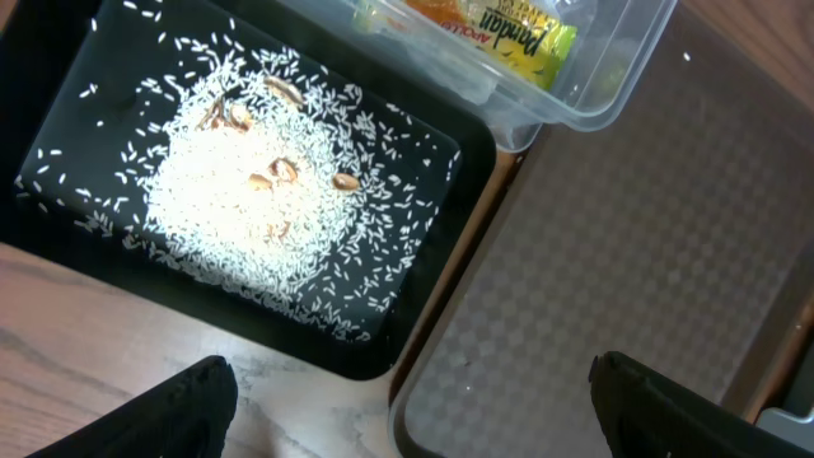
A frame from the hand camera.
The side-to-side move that centers the gripper on the black tray located at column 48, row 23 is 20.3 cm to the left.
The distance between the camera and the black tray located at column 48, row 23 comes out to 23.1 cm.
